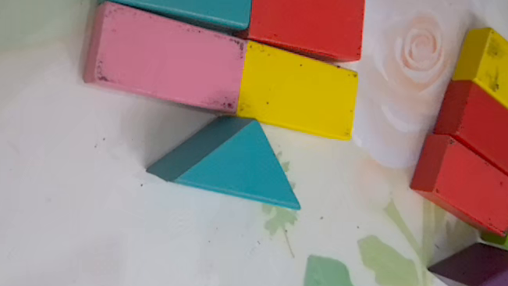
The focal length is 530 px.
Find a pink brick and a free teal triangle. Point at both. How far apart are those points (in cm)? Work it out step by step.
Pink brick: pixel (154, 55), depth ≈ 19.6 cm
Free teal triangle: pixel (227, 159), depth ≈ 19.3 cm
Difference in the image plane ≈ 4.5 cm
Depth difference = 19.6 - 19.3 = 0.3 cm
Distance = √(difference in the image plane² + depth difference²) = √(4.5² + 0.3²) = 4.5 cm
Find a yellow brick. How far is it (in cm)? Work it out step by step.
Pixel: (294, 91)
Edge pixels: (290, 128), (306, 57)
Apparent size = √((306 - 290)² + (128 - 57)²) = 73 px
True size ≈ 3.0 cm
Distance = focal length × true size / apparent size = 530 × 3.0 / 73 = 21.8 cm
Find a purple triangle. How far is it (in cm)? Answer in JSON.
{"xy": [487, 273], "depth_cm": 26.1}
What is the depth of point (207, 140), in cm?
20.3
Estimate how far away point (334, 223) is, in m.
0.249
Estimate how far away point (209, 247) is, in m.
0.221
